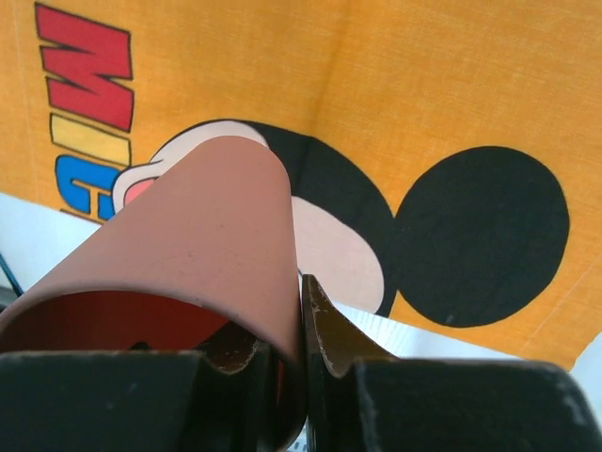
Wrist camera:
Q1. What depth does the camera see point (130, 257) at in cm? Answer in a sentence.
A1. Relative to the camera, point (130, 257) sits at a depth of 8.9 centimeters.

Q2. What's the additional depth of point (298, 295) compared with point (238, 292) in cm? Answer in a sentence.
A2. The depth gap between point (238, 292) and the farther point (298, 295) is 2.9 centimeters.

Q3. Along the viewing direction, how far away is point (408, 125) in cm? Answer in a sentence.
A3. As far as I can tell, point (408, 125) is 25.9 centimeters from the camera.

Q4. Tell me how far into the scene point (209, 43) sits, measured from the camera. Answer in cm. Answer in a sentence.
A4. As far as I can tell, point (209, 43) is 25.4 centimeters from the camera.

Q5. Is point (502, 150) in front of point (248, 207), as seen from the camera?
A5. no

